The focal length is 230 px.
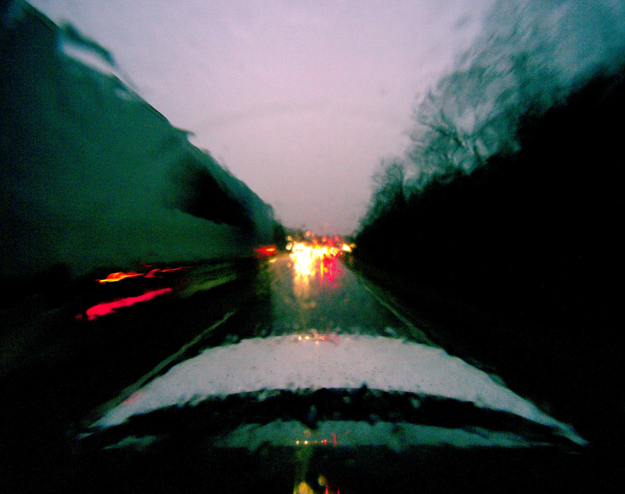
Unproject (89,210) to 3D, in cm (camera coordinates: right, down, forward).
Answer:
(-296, -45, 305)

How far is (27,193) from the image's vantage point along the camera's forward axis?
7.91 ft

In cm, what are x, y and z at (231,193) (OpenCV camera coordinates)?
(-287, -174, 789)

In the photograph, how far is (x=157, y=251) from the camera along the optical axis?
14.0ft

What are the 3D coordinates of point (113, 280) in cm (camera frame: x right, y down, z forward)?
(-290, 49, 333)

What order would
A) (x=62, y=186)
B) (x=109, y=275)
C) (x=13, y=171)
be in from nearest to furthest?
(x=13, y=171), (x=62, y=186), (x=109, y=275)

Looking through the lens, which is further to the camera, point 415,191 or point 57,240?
point 415,191

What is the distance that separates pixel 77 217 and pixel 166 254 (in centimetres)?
173

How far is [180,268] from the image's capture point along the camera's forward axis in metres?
4.96

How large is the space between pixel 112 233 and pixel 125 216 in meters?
0.35

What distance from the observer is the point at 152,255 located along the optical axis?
13.6ft

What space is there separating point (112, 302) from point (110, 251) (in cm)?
74

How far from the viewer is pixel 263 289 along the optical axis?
872cm

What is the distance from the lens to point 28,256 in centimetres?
241

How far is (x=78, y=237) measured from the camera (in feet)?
9.58

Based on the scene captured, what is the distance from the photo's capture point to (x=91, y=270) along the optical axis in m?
3.07

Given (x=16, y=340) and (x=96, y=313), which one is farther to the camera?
(x=96, y=313)

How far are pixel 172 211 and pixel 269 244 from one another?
356 inches

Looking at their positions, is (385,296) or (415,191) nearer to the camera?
(385,296)

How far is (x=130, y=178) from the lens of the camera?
3.67 meters

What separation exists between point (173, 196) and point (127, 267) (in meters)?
1.74

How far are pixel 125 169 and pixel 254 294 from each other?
16.1ft

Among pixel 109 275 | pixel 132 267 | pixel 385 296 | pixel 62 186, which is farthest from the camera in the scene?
pixel 385 296
